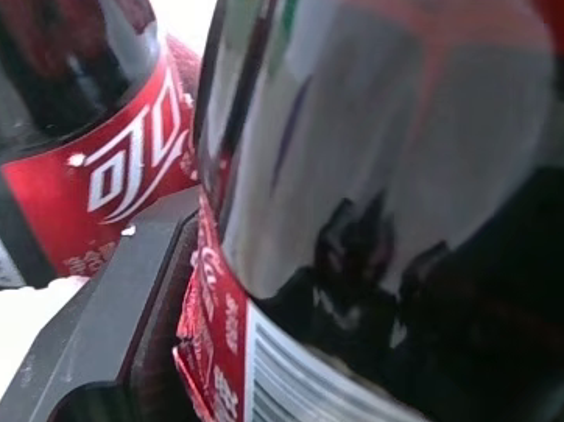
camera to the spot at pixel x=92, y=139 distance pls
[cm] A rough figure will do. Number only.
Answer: 10
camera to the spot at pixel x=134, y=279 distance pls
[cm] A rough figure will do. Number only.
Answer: 7
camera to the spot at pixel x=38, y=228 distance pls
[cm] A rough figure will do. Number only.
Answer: 11
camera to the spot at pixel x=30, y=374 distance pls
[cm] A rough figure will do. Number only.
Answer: 7
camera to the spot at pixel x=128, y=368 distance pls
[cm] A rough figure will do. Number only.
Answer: 6
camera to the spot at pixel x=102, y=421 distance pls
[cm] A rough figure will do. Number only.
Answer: 7
